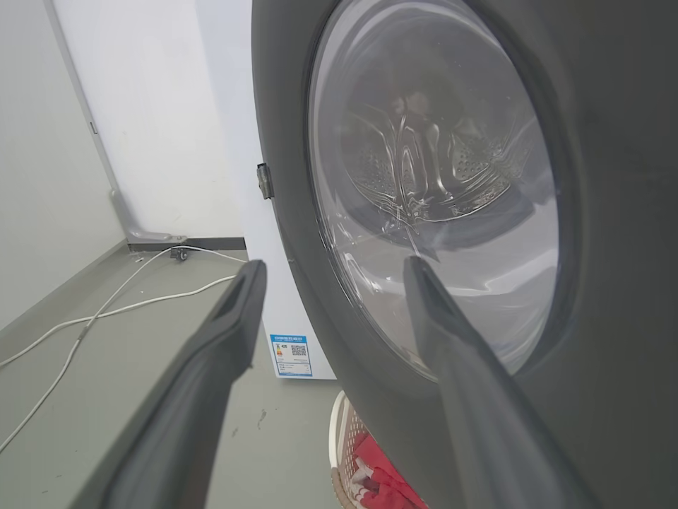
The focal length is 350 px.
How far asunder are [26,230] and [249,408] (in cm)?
74.5

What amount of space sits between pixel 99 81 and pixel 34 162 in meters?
0.301

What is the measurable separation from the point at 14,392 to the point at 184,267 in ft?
1.730

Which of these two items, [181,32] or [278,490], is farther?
[181,32]

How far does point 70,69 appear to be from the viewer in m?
0.975

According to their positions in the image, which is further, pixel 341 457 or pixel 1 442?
pixel 1 442

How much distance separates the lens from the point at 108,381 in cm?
77.6

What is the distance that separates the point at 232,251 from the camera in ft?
4.081

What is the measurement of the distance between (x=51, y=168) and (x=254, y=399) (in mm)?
843

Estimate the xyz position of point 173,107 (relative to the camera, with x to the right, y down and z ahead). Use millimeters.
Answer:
(-487, -434, 1014)

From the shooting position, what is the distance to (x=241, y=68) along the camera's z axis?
413 mm

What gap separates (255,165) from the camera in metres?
0.470

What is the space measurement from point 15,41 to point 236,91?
84.0cm

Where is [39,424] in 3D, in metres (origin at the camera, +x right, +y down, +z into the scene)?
(-0.596, 0.339, 0.691)

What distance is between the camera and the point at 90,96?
1025 mm

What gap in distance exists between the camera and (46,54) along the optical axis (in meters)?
0.899

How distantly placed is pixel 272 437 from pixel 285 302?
0.247 meters

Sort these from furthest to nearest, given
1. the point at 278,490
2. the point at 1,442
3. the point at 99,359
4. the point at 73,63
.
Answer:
the point at 73,63
the point at 99,359
the point at 1,442
the point at 278,490

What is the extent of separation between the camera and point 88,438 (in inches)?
25.78

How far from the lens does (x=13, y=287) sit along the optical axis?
853 millimetres

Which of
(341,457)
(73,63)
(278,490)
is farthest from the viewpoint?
(73,63)

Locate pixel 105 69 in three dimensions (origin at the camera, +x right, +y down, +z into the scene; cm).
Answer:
(-66.9, -53.0, 97.6)
